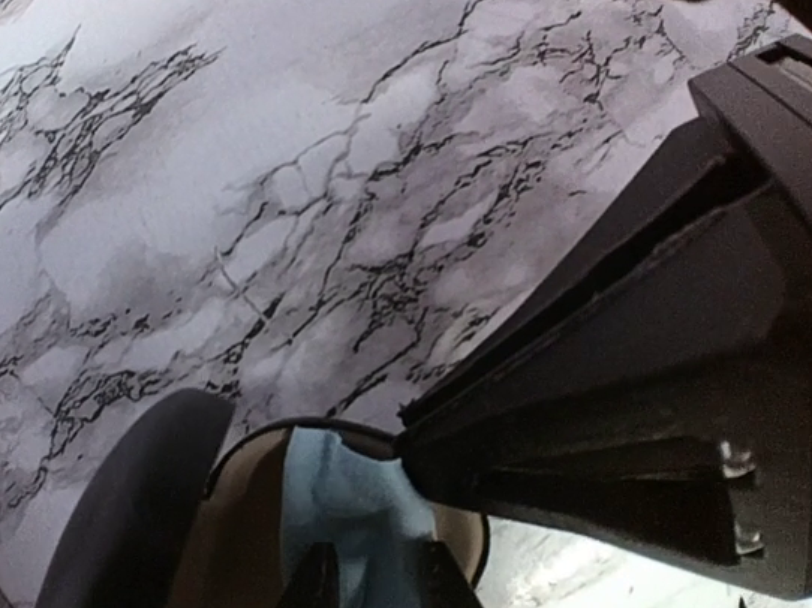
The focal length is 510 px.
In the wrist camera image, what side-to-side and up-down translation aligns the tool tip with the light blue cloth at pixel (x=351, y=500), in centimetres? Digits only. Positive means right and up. (-0.6, 1.4)
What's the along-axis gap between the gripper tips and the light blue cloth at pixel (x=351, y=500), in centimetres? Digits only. 0.6
